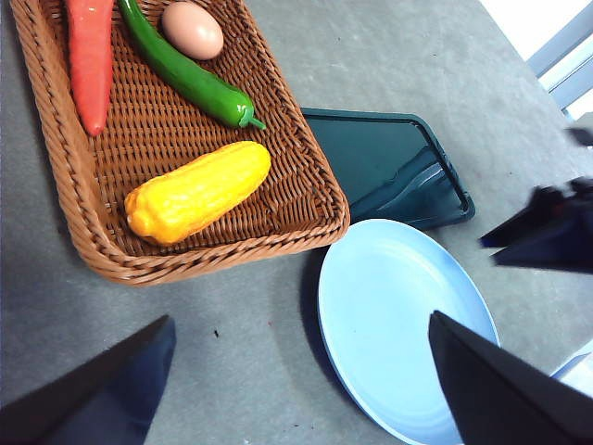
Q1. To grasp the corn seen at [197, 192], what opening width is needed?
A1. 4.3 cm

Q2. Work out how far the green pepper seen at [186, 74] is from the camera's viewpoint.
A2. 36.1 cm

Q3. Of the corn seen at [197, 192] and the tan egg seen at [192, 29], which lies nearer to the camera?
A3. The corn

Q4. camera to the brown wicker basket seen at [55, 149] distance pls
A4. 23.9 cm

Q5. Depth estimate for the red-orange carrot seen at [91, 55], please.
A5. 31.0 cm

